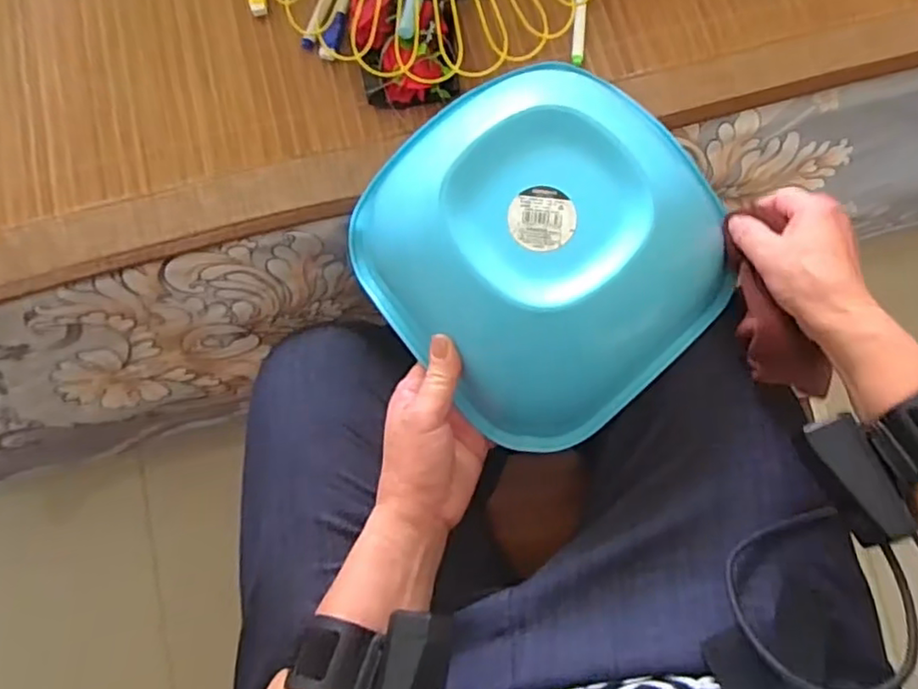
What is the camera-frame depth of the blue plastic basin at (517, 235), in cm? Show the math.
Edge pixels: (433, 116), (657, 377)
Actual size across the view ≈ 24.2 cm
Size in pixels = sqrt((657 - 433)^2 + (377 - 116)^2) = 344 px
Focal length ≈ 630 px
Distance = focal length * actual size / size in pixels = 630 * 24.2 / 344 = 44.3 cm
